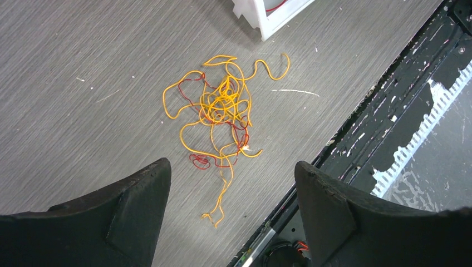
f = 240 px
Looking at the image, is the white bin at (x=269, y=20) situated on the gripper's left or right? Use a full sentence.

In the photo, the white bin at (x=269, y=20) is found to the right of the gripper.

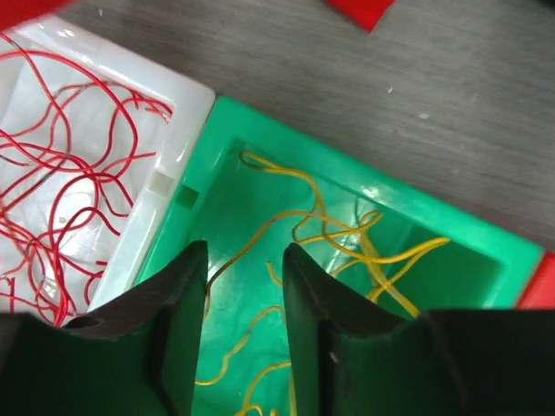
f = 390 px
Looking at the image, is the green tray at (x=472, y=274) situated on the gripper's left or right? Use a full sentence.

In the photo, the green tray at (x=472, y=274) is found to the right of the gripper.

